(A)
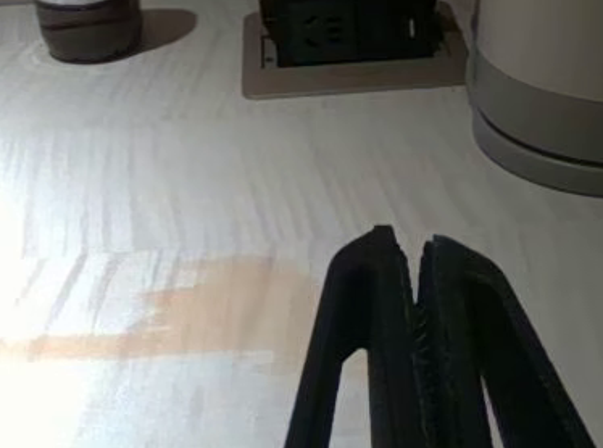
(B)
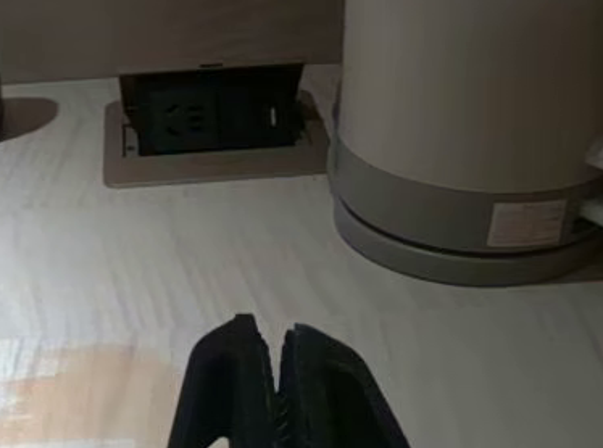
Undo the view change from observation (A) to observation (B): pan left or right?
Left.
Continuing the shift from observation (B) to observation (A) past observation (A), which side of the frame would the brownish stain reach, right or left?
Right.
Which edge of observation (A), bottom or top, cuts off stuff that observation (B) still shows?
Top.
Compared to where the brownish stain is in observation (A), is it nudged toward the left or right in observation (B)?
Left.
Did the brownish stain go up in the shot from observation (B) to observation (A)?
Yes.
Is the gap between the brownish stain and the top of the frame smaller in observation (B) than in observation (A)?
No.
